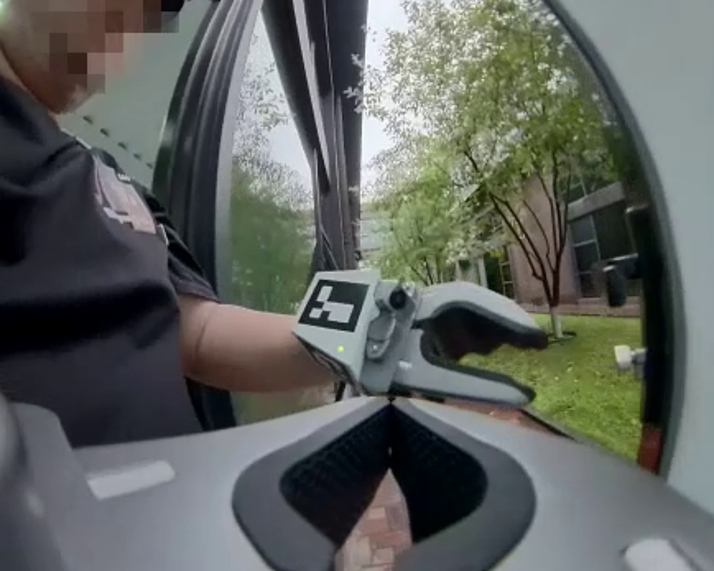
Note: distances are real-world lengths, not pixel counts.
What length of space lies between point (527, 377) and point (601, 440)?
1.321m

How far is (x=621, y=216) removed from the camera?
3.791 metres

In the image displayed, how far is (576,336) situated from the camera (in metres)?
2.967

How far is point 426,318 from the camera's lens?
0.208 meters

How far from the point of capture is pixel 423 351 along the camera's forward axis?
19.0 cm

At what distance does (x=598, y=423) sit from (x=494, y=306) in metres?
2.078

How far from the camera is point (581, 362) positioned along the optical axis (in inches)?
83.76

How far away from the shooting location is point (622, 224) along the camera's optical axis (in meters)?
3.777

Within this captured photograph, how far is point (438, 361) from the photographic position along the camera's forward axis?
180mm

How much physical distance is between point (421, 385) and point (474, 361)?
363.0 cm

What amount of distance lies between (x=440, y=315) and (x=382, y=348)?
59 millimetres

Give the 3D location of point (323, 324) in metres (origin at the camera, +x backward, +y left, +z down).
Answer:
(-0.205, 0.028, 0.032)

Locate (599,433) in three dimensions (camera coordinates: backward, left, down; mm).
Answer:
(-1050, -1584, 1027)

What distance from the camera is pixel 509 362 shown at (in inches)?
112.22

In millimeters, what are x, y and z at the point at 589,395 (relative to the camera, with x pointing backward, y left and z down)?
(-1500, -1983, 991)

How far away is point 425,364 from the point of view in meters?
0.181
